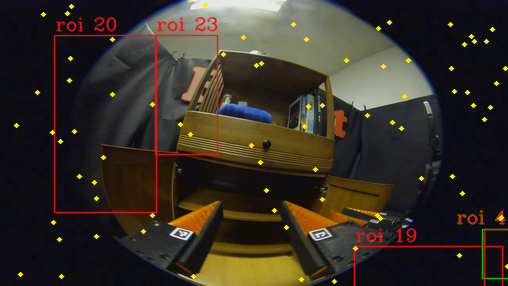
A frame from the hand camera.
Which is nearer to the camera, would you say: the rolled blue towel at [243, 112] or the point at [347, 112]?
The rolled blue towel at [243, 112].

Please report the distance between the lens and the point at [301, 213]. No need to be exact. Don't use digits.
Ten centimetres.

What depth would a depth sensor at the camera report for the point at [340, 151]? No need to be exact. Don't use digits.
Eighty-five centimetres.

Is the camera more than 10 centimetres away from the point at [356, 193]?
Yes.

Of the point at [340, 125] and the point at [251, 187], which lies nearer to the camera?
The point at [251, 187].

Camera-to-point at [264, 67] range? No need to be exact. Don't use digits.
Fifty-four centimetres.

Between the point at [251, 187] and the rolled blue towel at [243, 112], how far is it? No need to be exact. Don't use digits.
Forty-eight centimetres.

